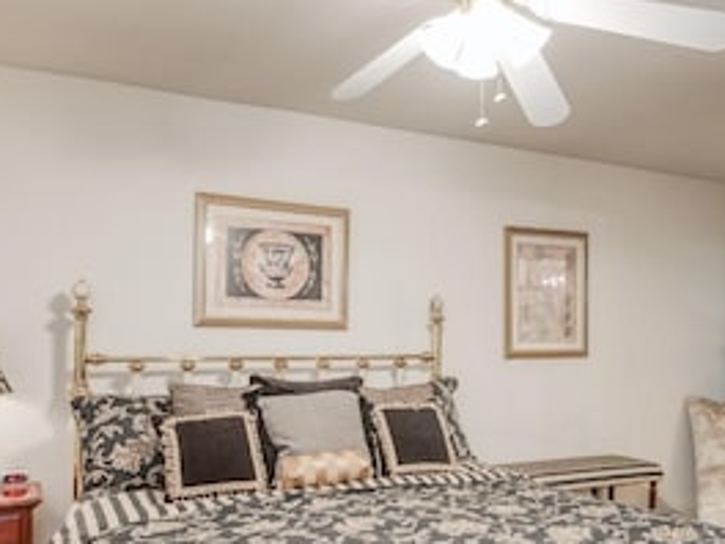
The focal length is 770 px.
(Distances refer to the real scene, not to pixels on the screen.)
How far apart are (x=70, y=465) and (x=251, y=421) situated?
97cm

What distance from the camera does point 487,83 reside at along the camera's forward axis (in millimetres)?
3624

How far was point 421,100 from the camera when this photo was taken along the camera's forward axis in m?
3.84

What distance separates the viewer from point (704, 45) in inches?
78.8

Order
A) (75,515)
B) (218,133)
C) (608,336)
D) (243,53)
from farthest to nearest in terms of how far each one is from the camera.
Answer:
1. (608,336)
2. (218,133)
3. (243,53)
4. (75,515)

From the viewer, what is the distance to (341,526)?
7.73 feet

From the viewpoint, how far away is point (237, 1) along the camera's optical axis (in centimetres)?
285

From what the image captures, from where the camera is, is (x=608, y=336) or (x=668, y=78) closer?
(x=668, y=78)

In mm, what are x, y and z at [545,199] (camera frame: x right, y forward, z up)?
(1145, 4793, 435)

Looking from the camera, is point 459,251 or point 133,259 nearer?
point 133,259

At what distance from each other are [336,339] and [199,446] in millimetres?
1318

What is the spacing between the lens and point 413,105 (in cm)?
393

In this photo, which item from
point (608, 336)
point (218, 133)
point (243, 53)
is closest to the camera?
point (243, 53)

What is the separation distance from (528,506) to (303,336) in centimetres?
174

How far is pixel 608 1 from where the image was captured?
1.99 metres

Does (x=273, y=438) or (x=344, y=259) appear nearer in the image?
(x=273, y=438)

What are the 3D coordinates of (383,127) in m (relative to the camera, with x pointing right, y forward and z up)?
(0.13, 4.31, 0.77)

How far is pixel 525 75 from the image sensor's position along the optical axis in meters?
2.24

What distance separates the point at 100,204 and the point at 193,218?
16.6 inches

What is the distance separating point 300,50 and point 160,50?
0.57 meters

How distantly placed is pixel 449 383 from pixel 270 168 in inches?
56.8

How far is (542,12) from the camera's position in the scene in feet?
6.91

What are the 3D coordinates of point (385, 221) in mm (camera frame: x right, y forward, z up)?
(140, 4274, 262)
